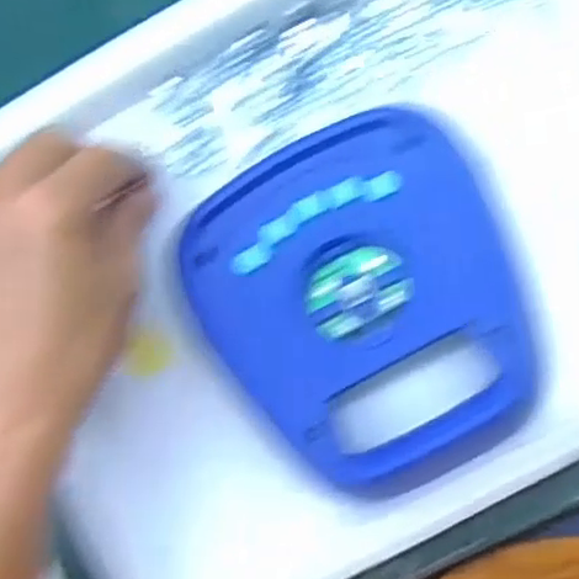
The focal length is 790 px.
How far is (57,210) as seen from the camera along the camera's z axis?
1.136 feet

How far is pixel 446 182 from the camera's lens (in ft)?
1.229

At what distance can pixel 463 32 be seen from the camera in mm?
404

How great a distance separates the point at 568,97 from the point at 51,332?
0.903 feet

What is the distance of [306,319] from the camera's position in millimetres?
386

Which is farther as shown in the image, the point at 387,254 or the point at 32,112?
the point at 32,112

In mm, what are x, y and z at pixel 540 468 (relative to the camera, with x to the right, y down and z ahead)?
(125, 89, 381)

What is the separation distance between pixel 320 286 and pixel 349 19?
0.150 m

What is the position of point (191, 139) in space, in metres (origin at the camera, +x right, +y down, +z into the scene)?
(-0.052, -0.081, 0.431)

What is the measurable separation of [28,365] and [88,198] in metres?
0.081

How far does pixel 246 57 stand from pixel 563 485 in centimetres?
28.6

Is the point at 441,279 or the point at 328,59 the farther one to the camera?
the point at 328,59

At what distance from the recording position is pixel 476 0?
402mm

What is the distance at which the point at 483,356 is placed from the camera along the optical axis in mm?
376

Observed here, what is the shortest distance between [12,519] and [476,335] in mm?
219

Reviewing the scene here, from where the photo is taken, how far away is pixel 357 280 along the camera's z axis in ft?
1.256

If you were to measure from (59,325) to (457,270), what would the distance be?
0.182 meters

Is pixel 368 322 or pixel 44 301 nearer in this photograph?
pixel 44 301

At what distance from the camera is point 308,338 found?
1.271 ft

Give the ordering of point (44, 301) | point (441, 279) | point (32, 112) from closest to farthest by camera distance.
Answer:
point (44, 301) → point (441, 279) → point (32, 112)

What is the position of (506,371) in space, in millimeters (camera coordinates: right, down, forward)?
(106, 40, 374)

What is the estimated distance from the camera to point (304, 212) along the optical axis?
379 mm

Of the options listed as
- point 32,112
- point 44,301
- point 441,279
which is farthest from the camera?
point 32,112
